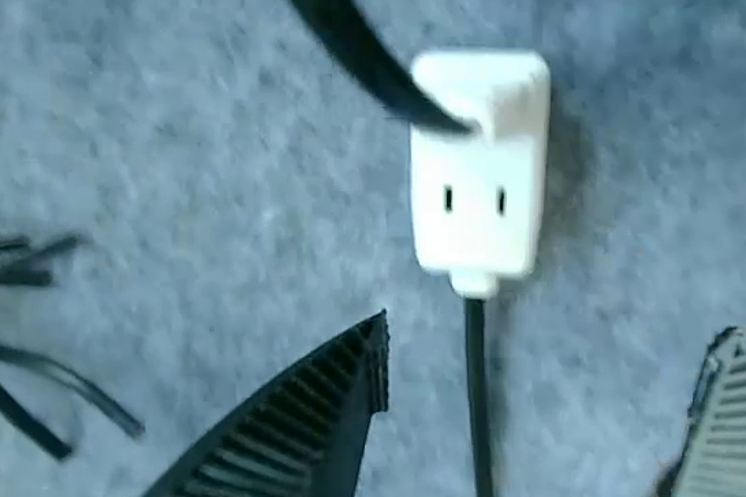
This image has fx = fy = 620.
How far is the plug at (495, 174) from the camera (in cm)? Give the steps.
True size ≈ 2.9 cm
Endpoints: (411, 173), (543, 175)
Size in the image = √((543 - 411)² + (175 - 173)²) = 132 px
Distance = focal length · true size / size in the image = 620 · 2.9 / 132 = 13.6 cm
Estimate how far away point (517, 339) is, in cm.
17.2
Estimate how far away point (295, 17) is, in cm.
14.9
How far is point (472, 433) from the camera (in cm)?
18.1
